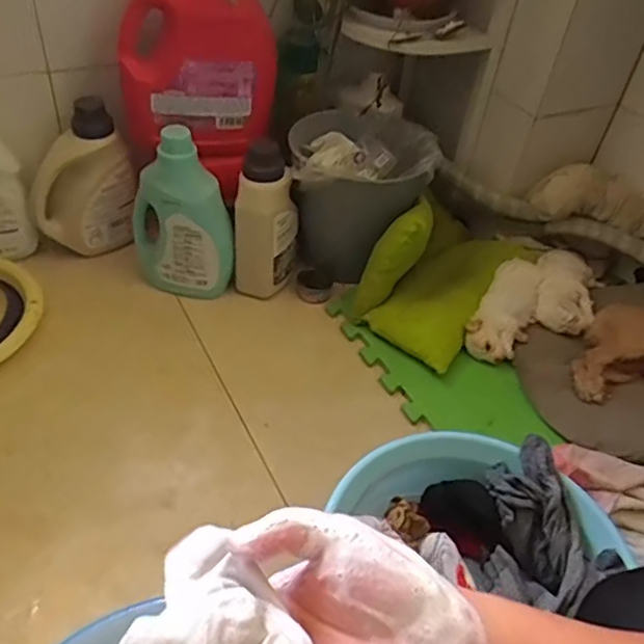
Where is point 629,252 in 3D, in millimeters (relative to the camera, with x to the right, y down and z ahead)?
(588, -132, 1168)

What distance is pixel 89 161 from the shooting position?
1.054 metres

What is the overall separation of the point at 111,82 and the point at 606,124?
880mm

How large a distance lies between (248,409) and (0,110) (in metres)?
0.658

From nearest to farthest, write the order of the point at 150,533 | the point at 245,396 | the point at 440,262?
the point at 150,533, the point at 245,396, the point at 440,262

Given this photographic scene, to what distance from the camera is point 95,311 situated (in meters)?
1.009

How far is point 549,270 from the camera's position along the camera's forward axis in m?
1.122

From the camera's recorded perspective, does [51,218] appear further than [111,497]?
Yes

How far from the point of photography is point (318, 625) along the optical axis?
0.275m

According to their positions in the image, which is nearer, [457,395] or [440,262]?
[457,395]

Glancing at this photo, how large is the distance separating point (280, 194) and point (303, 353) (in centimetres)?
26.7

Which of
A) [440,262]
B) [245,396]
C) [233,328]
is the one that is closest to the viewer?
[245,396]

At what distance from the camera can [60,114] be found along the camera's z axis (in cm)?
108.3

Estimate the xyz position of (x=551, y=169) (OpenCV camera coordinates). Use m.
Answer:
(0.446, -0.297, 1.193)

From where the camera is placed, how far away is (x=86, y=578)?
2.400ft

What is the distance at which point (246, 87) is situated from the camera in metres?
1.019

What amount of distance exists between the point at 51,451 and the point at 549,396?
2.653 ft

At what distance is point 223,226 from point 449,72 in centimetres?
57.1

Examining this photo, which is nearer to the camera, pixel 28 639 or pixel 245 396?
pixel 28 639

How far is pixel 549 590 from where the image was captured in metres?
0.702

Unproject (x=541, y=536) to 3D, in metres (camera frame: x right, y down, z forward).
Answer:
(0.256, 0.250, 0.713)

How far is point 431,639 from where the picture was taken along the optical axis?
9.89 inches

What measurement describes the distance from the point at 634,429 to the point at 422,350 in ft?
1.251
